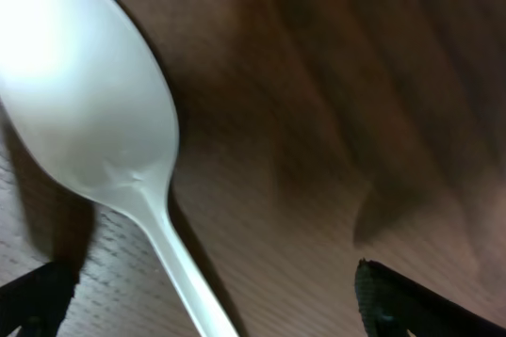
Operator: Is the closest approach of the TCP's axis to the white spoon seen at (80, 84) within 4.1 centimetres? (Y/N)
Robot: N
